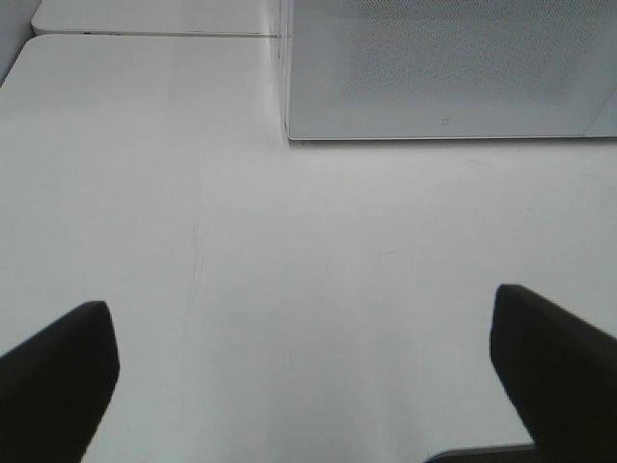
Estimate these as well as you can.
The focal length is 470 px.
Question: Say the depth of the surface at [259, 238].
Answer: Approx. 47.8 centimeters.

Question: Say the depth of the surface at [323, 349].
Answer: Approx. 40.1 centimeters.

Question: Say the depth of the surface at [295, 172].
Answer: Approx. 54.6 centimeters.

Question: Say the depth of the surface at [363, 439].
Answer: Approx. 35.4 centimeters.

Question: Say the depth of the surface at [534, 149].
Answer: Approx. 58.9 centimeters.

Question: Say the depth of the surface at [585, 210].
Answer: Approx. 52.3 centimeters.

Question: How far would I have to move to get from the surface at [295, 172] to the surface at [168, 213] in a straight line?
Answer: Approx. 14.8 centimeters.

